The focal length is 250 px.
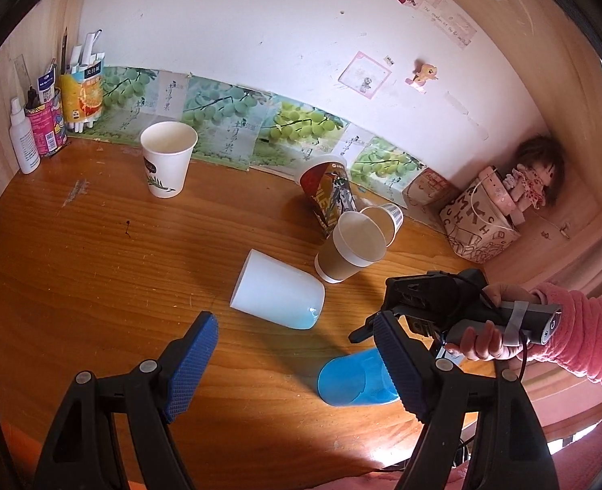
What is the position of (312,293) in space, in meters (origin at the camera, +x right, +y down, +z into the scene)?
(0.012, 0.050, 0.254)

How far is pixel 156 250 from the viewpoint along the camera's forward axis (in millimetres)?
256

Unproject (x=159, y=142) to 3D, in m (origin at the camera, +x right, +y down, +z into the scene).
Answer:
(-0.183, -0.134, 0.265)

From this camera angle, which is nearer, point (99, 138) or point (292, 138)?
point (99, 138)

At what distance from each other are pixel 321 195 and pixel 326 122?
18.0 centimetres

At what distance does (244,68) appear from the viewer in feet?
1.092

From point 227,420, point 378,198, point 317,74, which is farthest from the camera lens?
point 378,198

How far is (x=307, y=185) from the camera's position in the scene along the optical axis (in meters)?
0.369

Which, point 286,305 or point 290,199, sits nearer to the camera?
point 286,305

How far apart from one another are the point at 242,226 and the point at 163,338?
0.178 metres

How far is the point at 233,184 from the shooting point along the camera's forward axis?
1.188 ft

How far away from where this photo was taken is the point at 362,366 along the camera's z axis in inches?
8.07

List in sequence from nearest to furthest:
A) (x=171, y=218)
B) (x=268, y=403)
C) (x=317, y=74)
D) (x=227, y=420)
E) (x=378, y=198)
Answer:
(x=227, y=420) → (x=268, y=403) → (x=171, y=218) → (x=317, y=74) → (x=378, y=198)

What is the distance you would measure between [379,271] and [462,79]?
1.357ft

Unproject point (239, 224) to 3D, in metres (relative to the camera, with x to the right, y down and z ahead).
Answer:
(-0.083, -0.028, 0.327)

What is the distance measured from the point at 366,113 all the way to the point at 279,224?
27.5 centimetres

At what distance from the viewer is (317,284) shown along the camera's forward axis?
26.7 centimetres

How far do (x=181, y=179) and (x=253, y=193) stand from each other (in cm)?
11.5

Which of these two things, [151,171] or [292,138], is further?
[292,138]

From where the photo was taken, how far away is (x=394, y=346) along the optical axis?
0.295ft

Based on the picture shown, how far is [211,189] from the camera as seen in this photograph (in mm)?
339

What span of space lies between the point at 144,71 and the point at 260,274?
41.9cm

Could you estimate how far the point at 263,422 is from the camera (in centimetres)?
20.6
